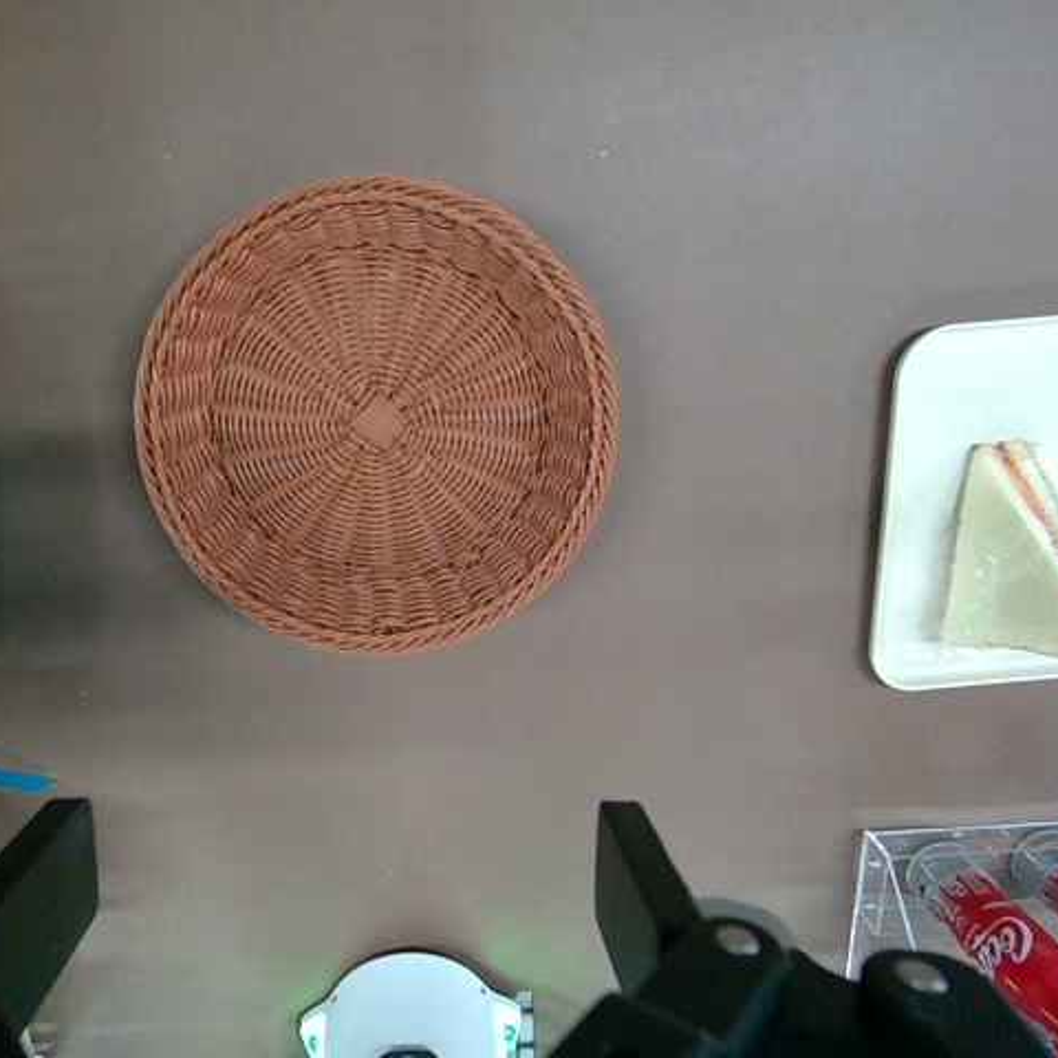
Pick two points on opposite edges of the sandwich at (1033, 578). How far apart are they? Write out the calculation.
Real size ≈ 12.2 cm
Edges: (1025, 652), (1047, 472)
Size in pixels = √((1047 - 1025)² + (652 - 472)²) = 181 px
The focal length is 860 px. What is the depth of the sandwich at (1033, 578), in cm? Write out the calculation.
Distance from the camera = focal length × real size / size in pixels = 860 × 12.2 / 181 = 58.0 cm
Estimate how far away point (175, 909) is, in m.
0.700
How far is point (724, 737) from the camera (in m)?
0.653
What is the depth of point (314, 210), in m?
0.484
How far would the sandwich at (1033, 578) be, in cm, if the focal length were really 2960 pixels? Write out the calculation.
Distance from the camera = focal length × real size / size in pixels = 2960 × 12.2 / 181 = 199.5 cm
